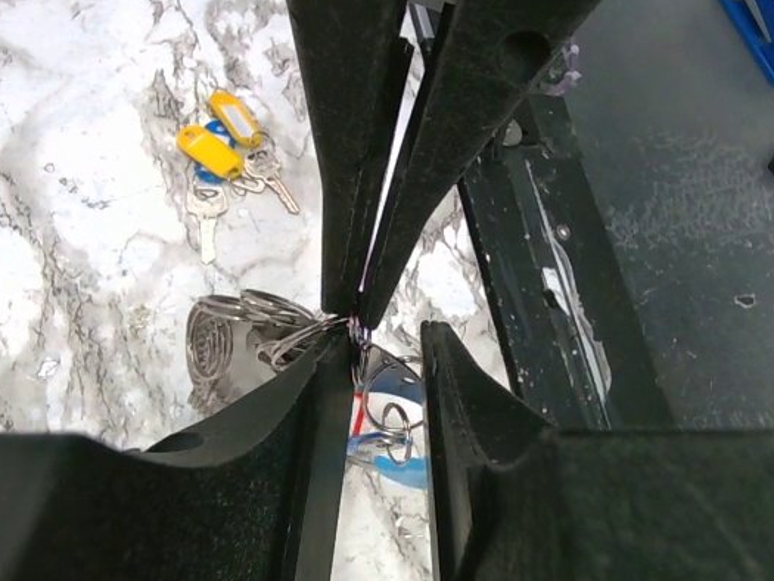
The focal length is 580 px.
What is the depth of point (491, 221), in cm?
45.1
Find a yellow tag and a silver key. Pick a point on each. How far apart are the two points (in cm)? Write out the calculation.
Yellow tag: pixel (229, 108), depth ≈ 39.5 cm
Silver key: pixel (207, 202), depth ≈ 36.8 cm
Offset across the image ≈ 6.8 cm
Depth offset = 39.5 − 36.8 = 2.7 cm
Distance = √(offset across the image² + depth offset²) = √(6.8² + 2.7²) = 7.3 cm
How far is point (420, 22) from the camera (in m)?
0.496
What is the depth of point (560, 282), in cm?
45.1
